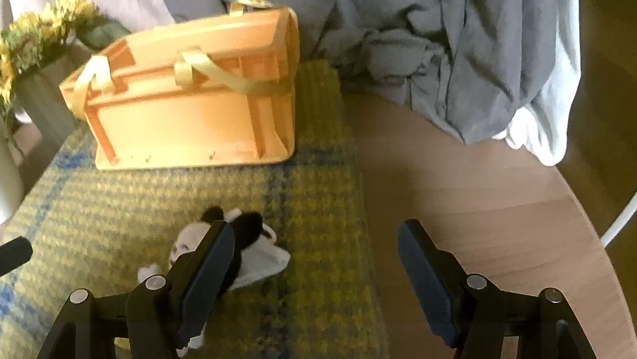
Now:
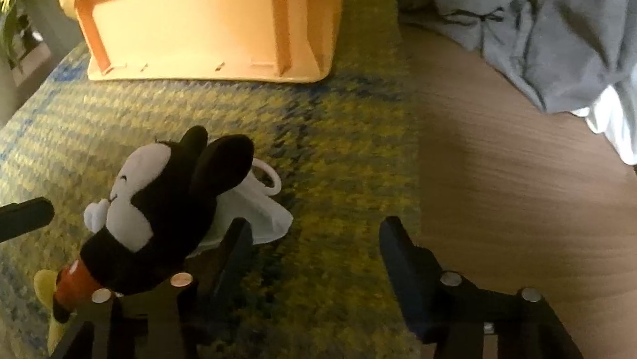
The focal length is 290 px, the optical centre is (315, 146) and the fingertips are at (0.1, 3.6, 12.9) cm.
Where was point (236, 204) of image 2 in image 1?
[255, 254]
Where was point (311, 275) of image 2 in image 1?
[307, 286]
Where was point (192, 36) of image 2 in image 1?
[187, 134]
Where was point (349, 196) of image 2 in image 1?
[321, 236]
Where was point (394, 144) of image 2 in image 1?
[346, 196]
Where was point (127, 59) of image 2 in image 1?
[131, 152]
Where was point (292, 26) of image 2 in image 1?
[263, 122]
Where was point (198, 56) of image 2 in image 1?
[193, 148]
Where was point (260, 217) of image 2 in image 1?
[270, 258]
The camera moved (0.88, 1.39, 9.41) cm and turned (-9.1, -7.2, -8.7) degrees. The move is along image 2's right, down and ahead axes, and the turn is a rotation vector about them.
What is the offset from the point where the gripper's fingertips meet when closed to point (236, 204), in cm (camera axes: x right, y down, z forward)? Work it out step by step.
In image 1: (255, 254)
Lens distortion: too large to triangulate
Estimated depth ~ 13.7 cm
Right of the camera ~ -3.8 cm
Down from the camera ~ 2.9 cm
Offset = (right, down, depth) - fingertips = (-3.8, 2.9, 13.7) - (0.1, 3.6, 12.9) = (-3.9, -0.7, 0.8) cm
Is that point where the fingertips would close? maybe
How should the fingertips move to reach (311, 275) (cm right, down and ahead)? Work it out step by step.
In image 1: (307, 286)
Lens distortion: too large to triangulate
Estimated depth ~ 13.7 cm
Right of the camera ~ -0.2 cm
Down from the camera ~ 6.5 cm
Offset = (right, down, depth) - fingertips = (-0.2, 6.5, 13.7) - (0.1, 3.6, 12.9) = (-0.3, 2.9, 0.8) cm
Is that point where the fingertips would close? no
